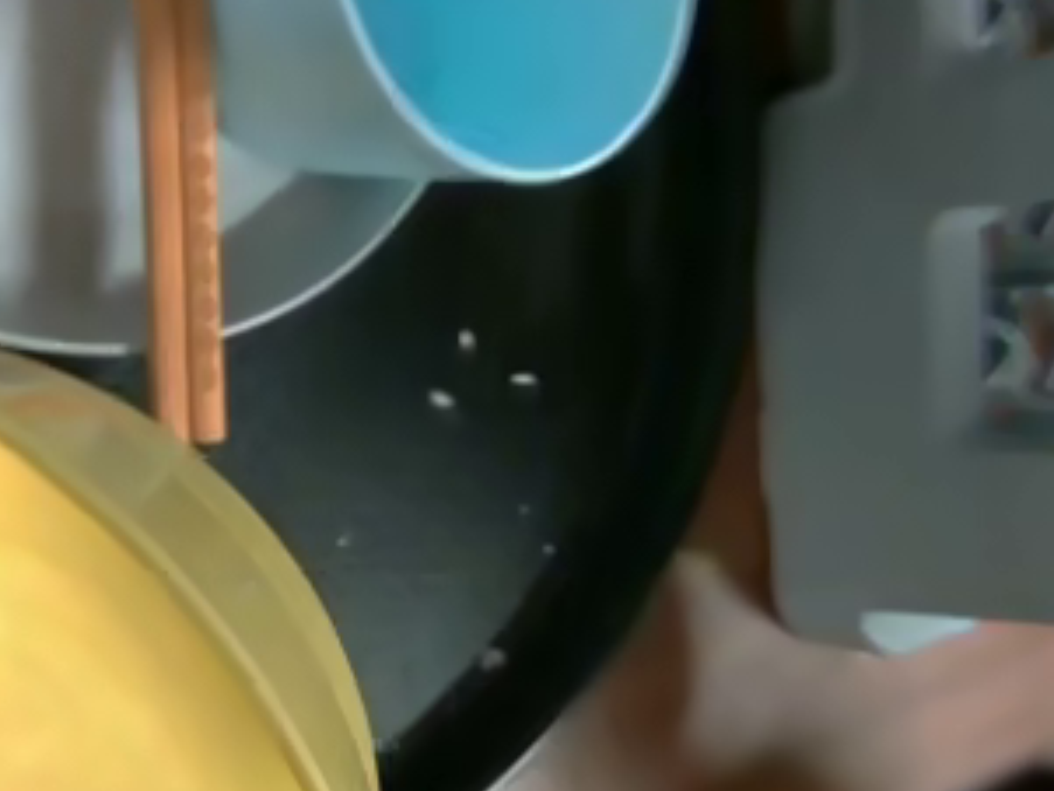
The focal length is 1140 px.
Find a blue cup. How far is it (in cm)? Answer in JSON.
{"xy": [449, 33], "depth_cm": 24.4}
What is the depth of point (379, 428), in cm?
29.0
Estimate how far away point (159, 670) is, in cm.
12.5
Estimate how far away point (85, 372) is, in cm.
25.2
